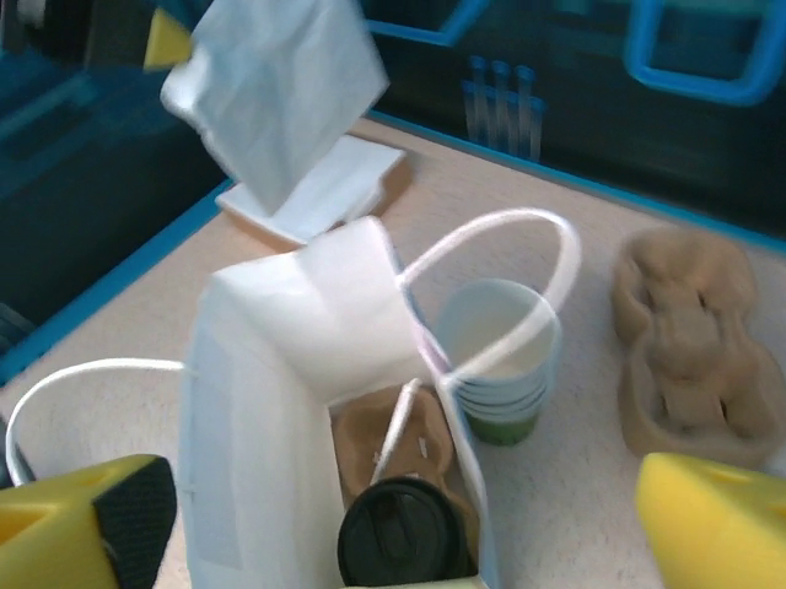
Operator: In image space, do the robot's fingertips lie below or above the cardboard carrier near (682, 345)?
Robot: below
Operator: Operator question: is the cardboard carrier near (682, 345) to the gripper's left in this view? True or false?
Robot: false
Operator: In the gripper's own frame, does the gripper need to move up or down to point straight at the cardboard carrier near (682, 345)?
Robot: down
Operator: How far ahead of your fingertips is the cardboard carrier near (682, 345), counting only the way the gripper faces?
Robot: ~26.6 centimeters
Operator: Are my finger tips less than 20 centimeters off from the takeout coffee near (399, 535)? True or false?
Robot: false
